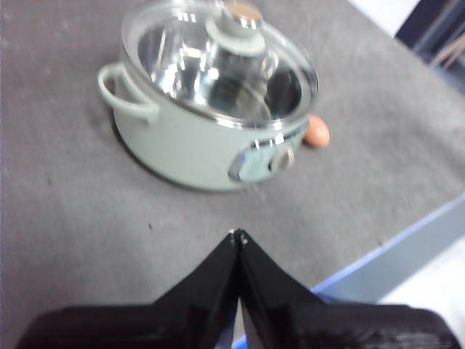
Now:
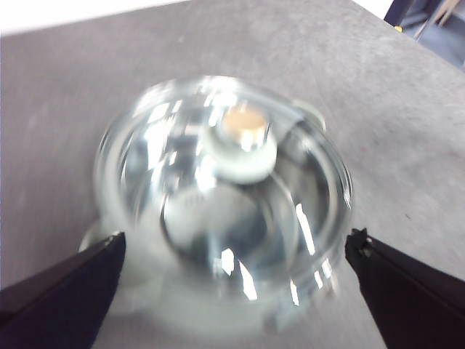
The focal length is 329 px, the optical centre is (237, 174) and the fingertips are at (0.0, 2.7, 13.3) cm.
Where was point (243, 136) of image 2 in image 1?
[242, 18]
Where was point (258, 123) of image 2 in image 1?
[253, 15]
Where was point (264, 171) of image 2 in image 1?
[251, 52]
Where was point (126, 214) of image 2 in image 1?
[141, 64]
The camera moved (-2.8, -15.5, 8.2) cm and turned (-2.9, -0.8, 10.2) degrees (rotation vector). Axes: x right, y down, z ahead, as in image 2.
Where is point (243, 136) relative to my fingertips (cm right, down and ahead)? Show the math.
Same point in image 1: (242, 18)
Lens distortion: small
Without the rotation = (242, 18) rotated by (2.9, 0.8, -10.2) degrees = (217, -2)
Parallax in y = -2 - 136 = -138 px
Pixels from centre = -2 - 174 = -176 px
Depth = (focal length * move down - pixels from centre * move ahead) / parallax = (329 * (-15.5) - (-176) * 8.2) / (-138) = (-5099.5 - (-1443.2)) / (-138) = -3656.3 / (-138) = 26.5 cm
Right of the camera = (x - centre x) * depth / focal length = (243 - 237) * 26.5 / 329 = 0.5 cm
Down from the camera = (y - centre y) * depth / focal length = (136 - 174) * 26.5 / 329 = -3.1 cm
From the fingertips = (right, down, depth) - fingertips = (0.5, -3.1, 26.5) - (0.0, 2.7, 13.3) = (0.5, -5.8, 13.2) cm
Between the fingers? no
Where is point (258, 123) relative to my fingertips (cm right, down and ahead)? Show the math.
Same point in image 1: (253, 15)
Lens distortion: small
Without the rotation = (253, 15) rotated by (2.9, 0.8, -10.2) degrees = (227, -7)
Parallax in y = -7 - 123 = -130 px
Pixels from centre = -7 - 174 = -181 px
Depth = (focal length * move down - pixels from centre * move ahead) / parallax = (329 * (-15.5) - (-181) * 8.2) / (-130) = (-5099.5 - (-1484.2)) / (-130) = -3615.3 / (-130) = 27.8 cm
Right of the camera = (x - centre x) * depth / focal length = (258 - 237) * 27.8 / 329 = 1.8 cm
Down from the camera = (y - centre y) * depth / focal length = (123 - 174) * 27.8 / 329 = -4.3 cm
From the fingertips = (right, down, depth) - fingertips = (1.8, -4.3, 27.8) - (0.0, 2.7, 13.3) = (1.8, -7.0, 14.5) cm
Between the fingers? no
